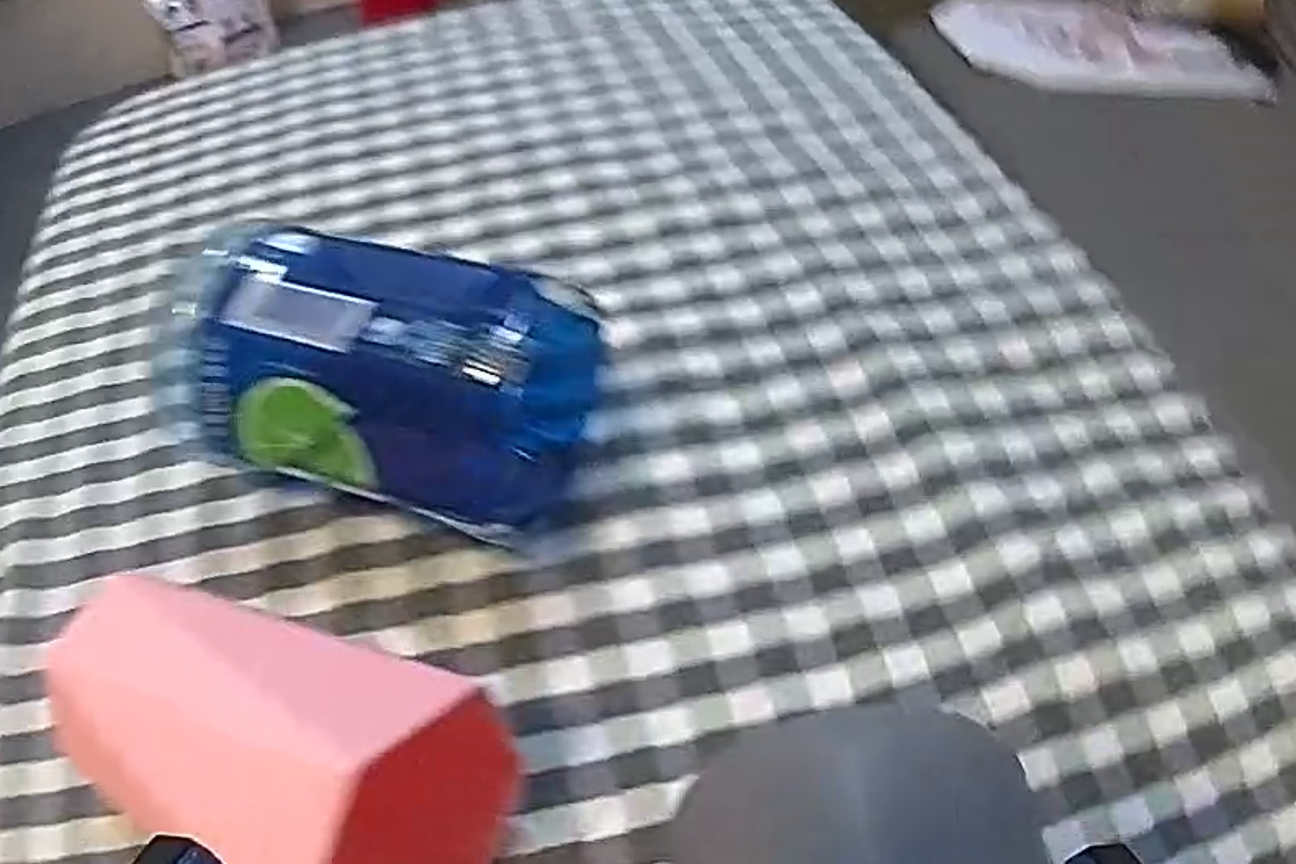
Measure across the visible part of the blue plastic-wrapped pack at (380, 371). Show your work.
True size ≈ 6.2 cm
Edges: (350, 495), (411, 251)
Size in the image = √((411 − 350)² + (495 − 251)²) = 252 px
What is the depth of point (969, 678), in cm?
23.7
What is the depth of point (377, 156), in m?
0.384
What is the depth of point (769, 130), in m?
0.381
